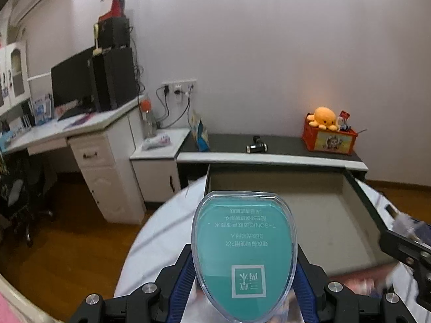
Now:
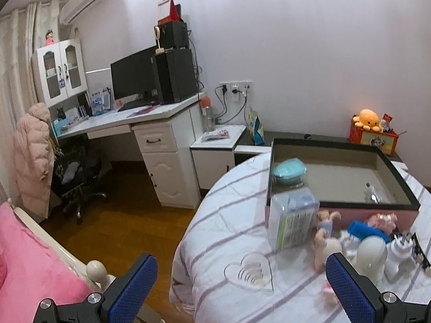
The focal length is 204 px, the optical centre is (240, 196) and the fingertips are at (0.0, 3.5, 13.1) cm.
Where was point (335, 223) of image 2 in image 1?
[292, 307]
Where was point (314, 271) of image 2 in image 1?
out of view
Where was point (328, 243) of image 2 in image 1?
out of view
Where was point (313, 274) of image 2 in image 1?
out of view
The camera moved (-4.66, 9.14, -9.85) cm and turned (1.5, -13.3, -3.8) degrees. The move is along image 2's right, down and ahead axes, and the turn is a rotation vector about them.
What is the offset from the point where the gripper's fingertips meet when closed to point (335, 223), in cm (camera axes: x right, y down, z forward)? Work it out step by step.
Match in image 1: (292, 307)
Lens distortion: too large to triangulate
Estimated depth ≈ 29.9 cm
Right of the camera ≈ 15.2 cm
Down from the camera ≈ 4.3 cm
From the fingertips = (right, down, depth) - fingertips = (15.2, 4.3, 29.9) - (0.0, 3.5, 13.1) = (15.2, 0.8, 16.8) cm
If I closed now, would that point be between the fingertips? no
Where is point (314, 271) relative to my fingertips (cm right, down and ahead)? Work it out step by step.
Match in image 1: out of view, so can't triangulate
Estimated depth ≈ 25.5 cm
Right of the camera ≈ 10.2 cm
Down from the camera ≈ 10.4 cm
From the fingertips = (right, down, depth) - fingertips = (10.2, 10.4, 25.5) - (0.0, 3.5, 13.1) = (10.2, 6.9, 12.4) cm
If I closed now, would that point be between the fingertips? no
